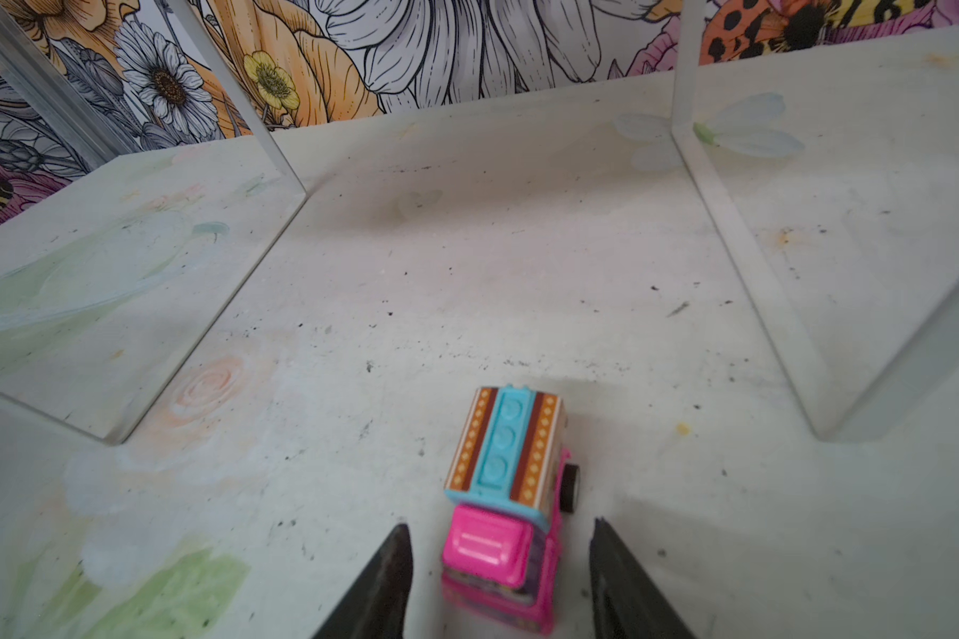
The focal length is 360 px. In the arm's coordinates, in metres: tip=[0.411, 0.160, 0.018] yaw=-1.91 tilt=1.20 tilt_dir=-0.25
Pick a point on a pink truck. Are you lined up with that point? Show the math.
Pink truck: pixel (513, 477)
Spot straight below the gripper: (497, 542)
Gap right in the picture ≈ 0.008 m
Gap up in the picture ≈ 0.008 m
Picture right, in the arm's axes = (cos(yaw), sin(yaw)) = (cos(-1.91), sin(-1.91)) = (-0.333, -0.943)
Picture up, in the arm's axes = (-sin(yaw), cos(yaw)) = (0.943, -0.333)
Move = gap right × picture right + gap up × picture up = 0.008 × (-0.333, -0.943) + 0.008 × (0.943, -0.333) = (0.005, -0.010) m
New position = tip + move = (0.411, 0.160) + (0.005, -0.010) = (0.416, 0.150) m
Distance to move = √(0.005² + (-0.010)²) = 0.011 m
Lined up (within 0.02 m)? 0.011 < 0.02, so yes
